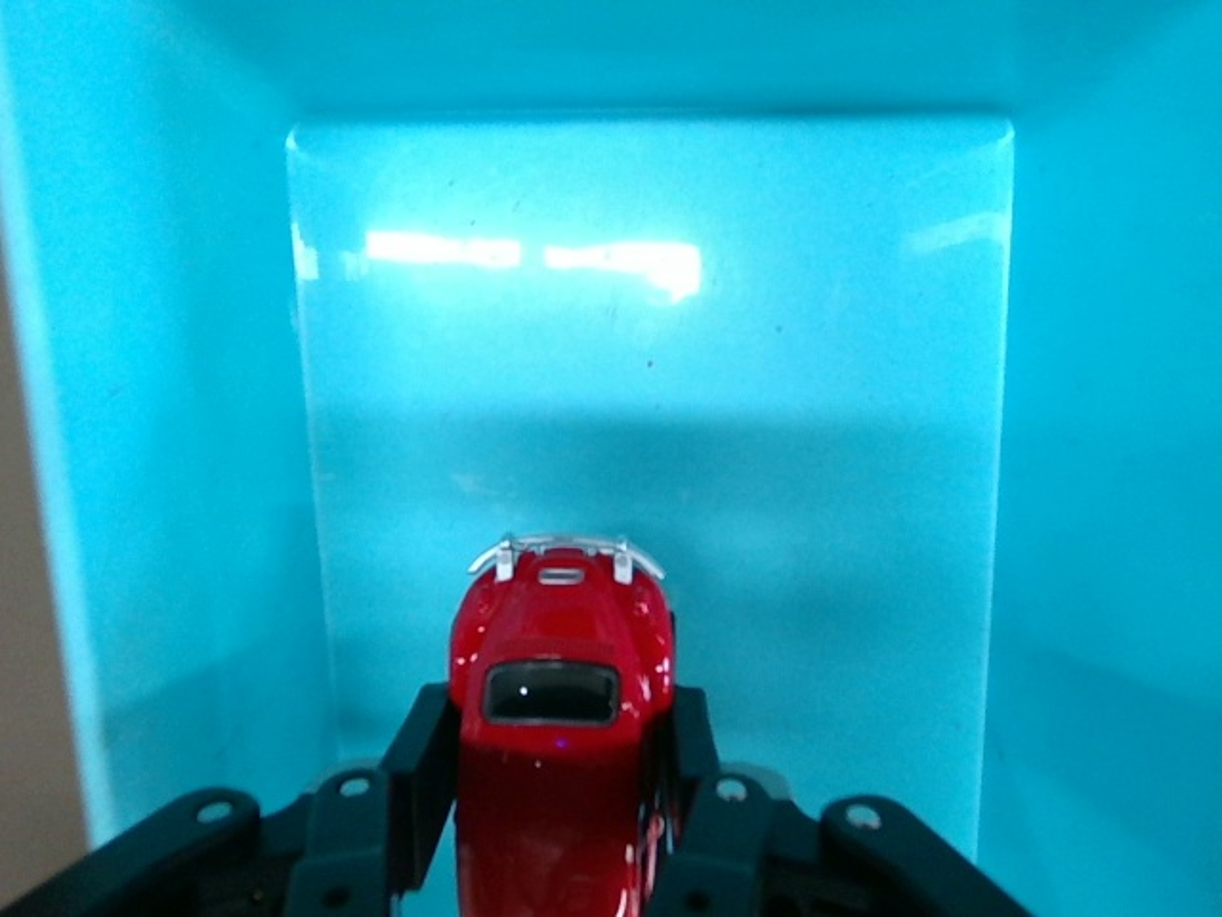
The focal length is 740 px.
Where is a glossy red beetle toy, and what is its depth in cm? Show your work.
Position in the image: (560, 709)
Edge pixels: (463, 726), (657, 726)
Size in pixels = 657 - 463 = 194 px
Actual size ≈ 3.3 cm
Depth = focal length · actual size / size in pixels = 740 · 3.3 / 194 = 12.6 cm
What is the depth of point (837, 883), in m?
0.102
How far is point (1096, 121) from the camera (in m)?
0.193
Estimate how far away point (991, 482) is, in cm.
24.0
